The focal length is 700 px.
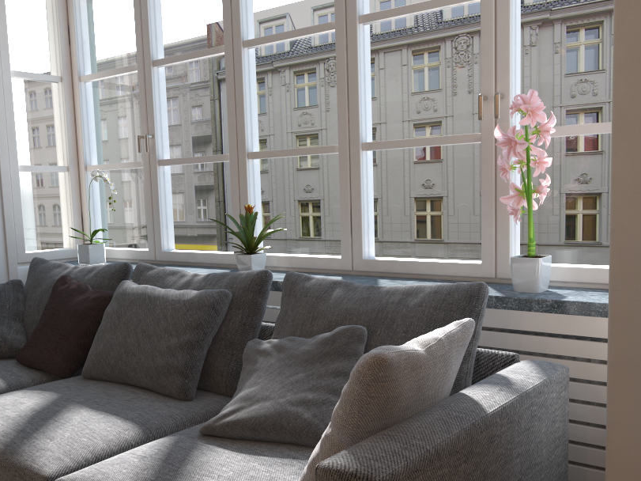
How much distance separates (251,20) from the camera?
119ft

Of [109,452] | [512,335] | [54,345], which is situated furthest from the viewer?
[54,345]

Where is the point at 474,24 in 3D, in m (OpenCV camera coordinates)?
(12.59, -17.58, 57.71)

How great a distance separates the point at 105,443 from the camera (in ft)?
7.05

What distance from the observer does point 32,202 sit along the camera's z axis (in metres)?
29.9

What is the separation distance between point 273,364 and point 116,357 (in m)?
0.83

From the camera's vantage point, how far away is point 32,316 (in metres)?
3.44

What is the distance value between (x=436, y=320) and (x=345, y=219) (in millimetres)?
1073

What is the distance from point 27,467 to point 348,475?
3.95 feet

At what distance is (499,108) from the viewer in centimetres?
259

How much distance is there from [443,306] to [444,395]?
0.45 metres

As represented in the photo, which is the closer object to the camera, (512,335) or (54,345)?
(512,335)

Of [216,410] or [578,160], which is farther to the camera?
[578,160]

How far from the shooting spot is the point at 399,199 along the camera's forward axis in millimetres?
62189

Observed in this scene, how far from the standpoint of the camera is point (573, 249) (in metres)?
54.4

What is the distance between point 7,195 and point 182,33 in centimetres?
2645

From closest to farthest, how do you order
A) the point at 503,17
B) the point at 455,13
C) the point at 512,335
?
the point at 512,335 < the point at 503,17 < the point at 455,13

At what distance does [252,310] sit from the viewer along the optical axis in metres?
2.67

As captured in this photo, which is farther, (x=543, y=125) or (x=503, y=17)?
(x=503, y=17)

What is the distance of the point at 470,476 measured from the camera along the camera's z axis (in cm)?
150

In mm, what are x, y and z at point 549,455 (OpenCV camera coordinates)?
(636, 595, 1891)

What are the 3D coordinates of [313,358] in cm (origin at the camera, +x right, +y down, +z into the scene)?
(-2, 37, 220)

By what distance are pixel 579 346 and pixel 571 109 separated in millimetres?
56362
